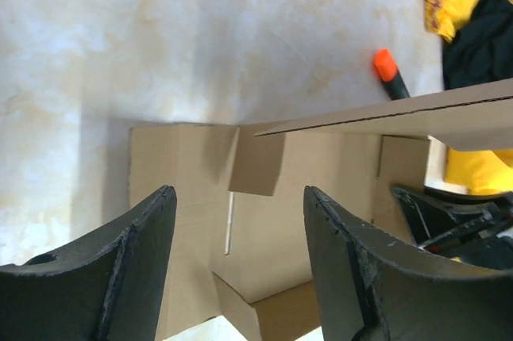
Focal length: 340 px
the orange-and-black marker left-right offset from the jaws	17.5 cm to the right.
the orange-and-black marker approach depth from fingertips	26.8 cm.
